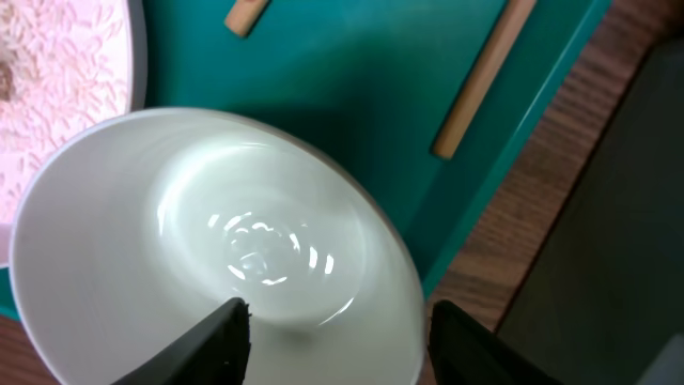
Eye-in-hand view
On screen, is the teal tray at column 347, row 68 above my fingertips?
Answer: Yes
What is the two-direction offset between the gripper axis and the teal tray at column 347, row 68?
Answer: 3mm to the right, then 60mm up
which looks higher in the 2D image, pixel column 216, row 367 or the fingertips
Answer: The fingertips
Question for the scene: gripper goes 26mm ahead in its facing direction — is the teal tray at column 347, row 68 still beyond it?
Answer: Yes
